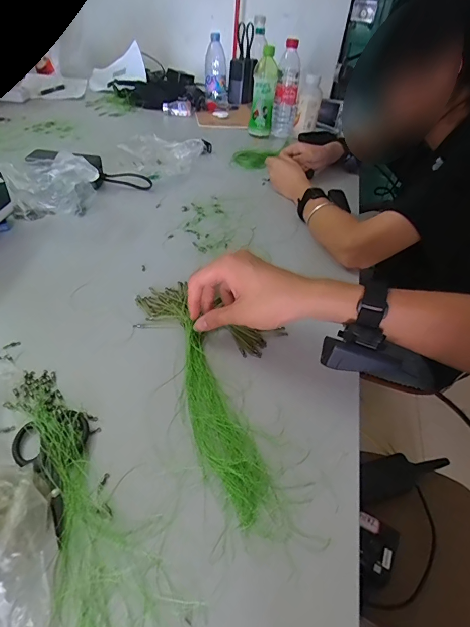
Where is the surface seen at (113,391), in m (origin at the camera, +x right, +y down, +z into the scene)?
(-0.126, 0.081, 0.396)

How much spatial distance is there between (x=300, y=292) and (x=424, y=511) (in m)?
0.502

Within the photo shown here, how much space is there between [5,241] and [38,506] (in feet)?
1.448

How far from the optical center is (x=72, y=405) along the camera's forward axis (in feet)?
1.228

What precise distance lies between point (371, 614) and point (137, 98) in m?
1.355

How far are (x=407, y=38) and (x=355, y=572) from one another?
0.806 m

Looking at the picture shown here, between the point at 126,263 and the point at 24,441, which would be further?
the point at 126,263

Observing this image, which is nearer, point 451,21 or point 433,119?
point 451,21

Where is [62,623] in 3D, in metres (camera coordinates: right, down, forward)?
(-0.114, 0.205, 0.251)

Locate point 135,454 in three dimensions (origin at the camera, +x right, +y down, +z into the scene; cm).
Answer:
(-9.0, 12.7, 34.4)

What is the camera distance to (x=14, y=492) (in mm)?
281

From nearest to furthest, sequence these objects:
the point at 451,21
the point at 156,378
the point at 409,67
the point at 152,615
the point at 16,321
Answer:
the point at 152,615 → the point at 156,378 → the point at 16,321 → the point at 451,21 → the point at 409,67

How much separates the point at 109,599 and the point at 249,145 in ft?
3.431

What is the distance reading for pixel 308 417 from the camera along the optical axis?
394mm

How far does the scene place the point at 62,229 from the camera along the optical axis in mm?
609

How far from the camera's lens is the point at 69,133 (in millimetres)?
965

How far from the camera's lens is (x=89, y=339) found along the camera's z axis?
1.474 ft

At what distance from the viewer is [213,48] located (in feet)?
4.133

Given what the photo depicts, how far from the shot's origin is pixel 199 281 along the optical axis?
42.0 centimetres

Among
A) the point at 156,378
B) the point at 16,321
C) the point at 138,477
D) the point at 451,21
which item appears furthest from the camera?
the point at 451,21

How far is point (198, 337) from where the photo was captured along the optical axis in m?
0.444

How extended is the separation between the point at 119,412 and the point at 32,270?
278 mm
